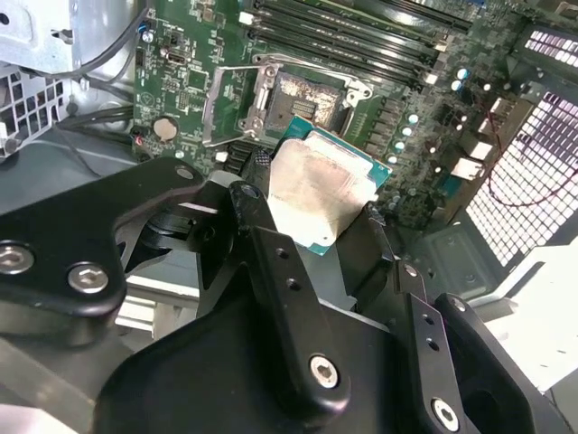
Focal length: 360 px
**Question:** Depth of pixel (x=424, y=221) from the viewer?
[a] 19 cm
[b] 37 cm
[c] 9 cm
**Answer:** b

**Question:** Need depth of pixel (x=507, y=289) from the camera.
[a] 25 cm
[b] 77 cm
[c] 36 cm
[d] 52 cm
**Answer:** a

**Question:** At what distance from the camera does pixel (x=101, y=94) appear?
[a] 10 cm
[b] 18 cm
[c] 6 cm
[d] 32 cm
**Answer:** d

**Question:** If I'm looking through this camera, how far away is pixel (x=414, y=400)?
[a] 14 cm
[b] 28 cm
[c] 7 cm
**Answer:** c

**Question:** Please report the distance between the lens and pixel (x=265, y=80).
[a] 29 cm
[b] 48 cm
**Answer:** a

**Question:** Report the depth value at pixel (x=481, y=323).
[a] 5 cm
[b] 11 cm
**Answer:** b

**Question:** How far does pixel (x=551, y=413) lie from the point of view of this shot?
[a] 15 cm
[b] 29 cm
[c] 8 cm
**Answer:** c

